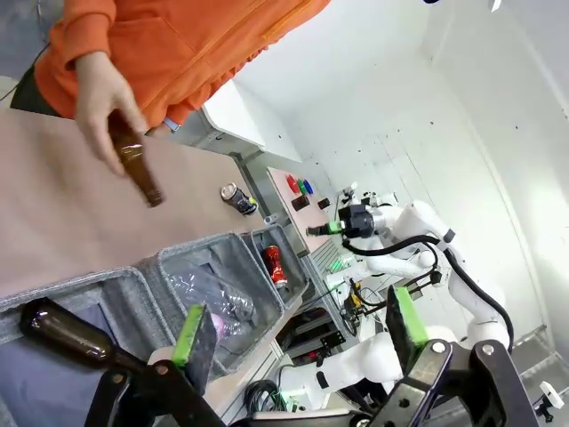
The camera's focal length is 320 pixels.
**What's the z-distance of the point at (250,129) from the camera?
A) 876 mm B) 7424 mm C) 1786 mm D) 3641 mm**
C

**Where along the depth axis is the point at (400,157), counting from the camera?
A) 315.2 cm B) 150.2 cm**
A

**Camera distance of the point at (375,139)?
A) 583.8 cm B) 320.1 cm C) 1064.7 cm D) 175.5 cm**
B

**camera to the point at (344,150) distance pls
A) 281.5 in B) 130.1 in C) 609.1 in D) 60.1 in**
B

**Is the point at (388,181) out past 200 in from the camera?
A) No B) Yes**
A

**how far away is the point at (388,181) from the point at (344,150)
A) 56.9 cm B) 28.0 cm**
A

